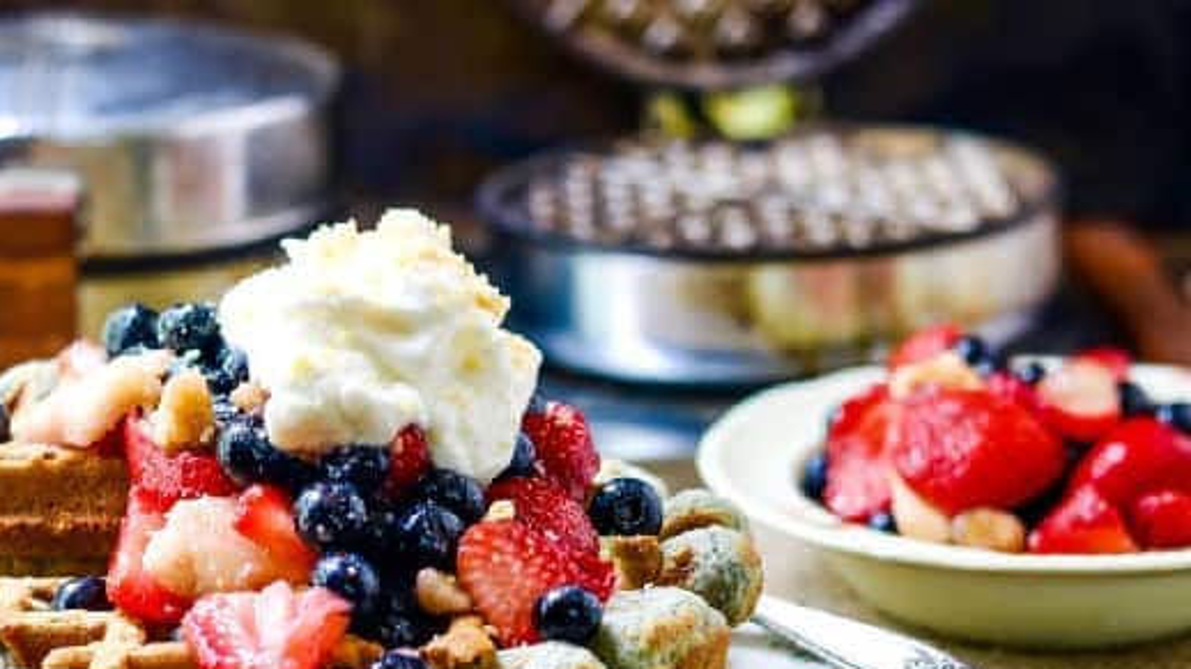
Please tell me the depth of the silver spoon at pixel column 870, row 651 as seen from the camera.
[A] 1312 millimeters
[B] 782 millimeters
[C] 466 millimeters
B
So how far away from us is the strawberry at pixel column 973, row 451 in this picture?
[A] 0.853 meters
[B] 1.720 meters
A
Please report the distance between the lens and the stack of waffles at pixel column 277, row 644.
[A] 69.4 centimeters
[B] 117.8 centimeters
A
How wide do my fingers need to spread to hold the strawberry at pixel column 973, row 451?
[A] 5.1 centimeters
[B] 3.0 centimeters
B
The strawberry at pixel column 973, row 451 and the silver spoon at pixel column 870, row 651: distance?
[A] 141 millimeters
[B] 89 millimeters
B
